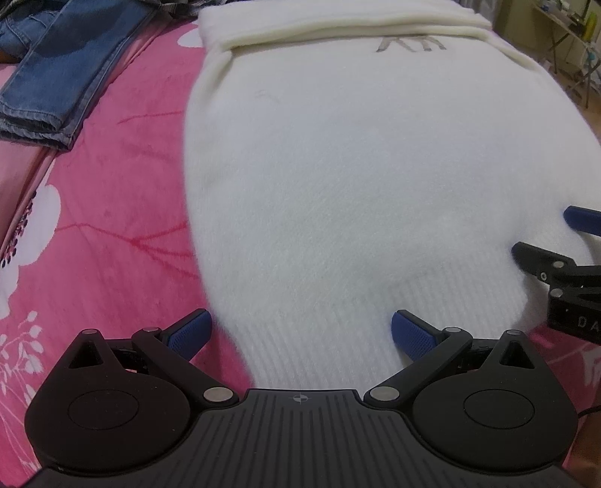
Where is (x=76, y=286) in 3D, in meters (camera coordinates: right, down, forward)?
(-0.171, 0.030, 0.161)

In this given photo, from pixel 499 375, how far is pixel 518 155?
204 mm

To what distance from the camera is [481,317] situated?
0.438 ft

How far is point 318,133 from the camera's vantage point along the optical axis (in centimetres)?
19.2

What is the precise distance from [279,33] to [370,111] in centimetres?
16.1

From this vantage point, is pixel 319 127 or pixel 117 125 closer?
pixel 319 127

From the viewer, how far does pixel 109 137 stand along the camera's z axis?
222mm

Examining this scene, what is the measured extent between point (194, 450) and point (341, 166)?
171 mm

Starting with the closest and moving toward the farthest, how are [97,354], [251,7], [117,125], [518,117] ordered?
[97,354], [518,117], [117,125], [251,7]

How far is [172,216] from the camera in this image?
0.593ft

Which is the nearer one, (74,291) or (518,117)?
(74,291)

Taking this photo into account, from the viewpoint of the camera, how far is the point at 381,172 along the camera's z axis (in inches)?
6.85

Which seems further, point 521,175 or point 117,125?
point 117,125

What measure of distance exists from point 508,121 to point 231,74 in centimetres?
27.2

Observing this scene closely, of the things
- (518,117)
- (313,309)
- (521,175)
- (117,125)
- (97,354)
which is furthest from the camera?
(117,125)

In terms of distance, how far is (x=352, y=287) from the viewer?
0.483 feet

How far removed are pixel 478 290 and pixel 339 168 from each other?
116 mm

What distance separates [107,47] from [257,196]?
14.76 inches

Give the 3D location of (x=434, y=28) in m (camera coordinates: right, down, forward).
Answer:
(0.171, -0.283, 0.251)

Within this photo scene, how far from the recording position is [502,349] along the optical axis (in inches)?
2.73

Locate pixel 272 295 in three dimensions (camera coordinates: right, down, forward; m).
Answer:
(-0.015, 0.025, 0.147)

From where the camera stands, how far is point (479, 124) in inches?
7.41

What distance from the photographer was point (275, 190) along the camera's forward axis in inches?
6.83
